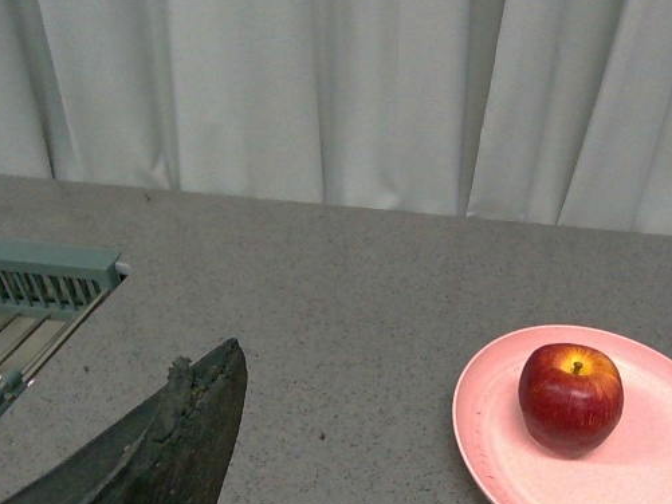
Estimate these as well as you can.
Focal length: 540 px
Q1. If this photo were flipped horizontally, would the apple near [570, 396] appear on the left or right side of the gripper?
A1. Left.

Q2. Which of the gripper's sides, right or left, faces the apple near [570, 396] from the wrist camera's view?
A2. Right.

